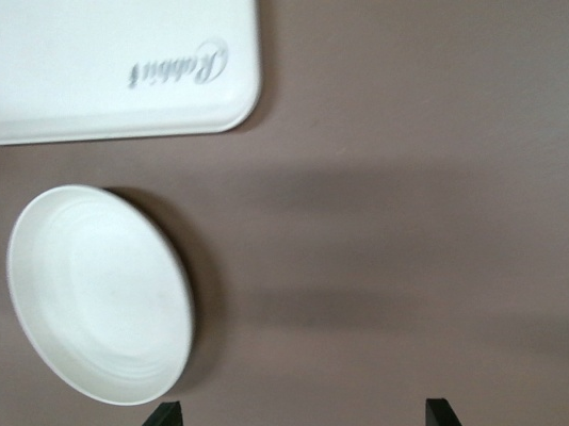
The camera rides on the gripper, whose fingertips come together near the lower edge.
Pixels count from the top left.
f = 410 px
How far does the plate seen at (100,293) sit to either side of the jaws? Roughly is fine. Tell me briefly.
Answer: For the plate seen at (100,293): 8 in left.
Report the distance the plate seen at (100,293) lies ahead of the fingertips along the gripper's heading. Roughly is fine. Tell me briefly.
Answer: 8 in forward.
